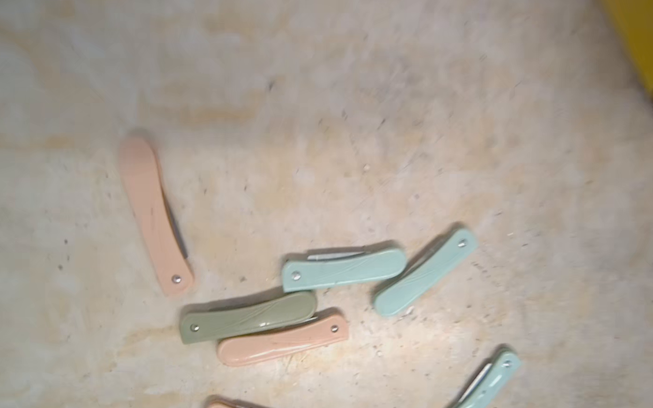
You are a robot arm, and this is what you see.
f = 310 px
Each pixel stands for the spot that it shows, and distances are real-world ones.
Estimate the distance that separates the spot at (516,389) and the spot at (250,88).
Approx. 13.3 inches
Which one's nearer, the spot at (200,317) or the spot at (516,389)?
The spot at (200,317)
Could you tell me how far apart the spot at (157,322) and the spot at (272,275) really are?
Approx. 3.5 inches
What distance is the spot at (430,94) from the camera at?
Approx. 9.9 inches
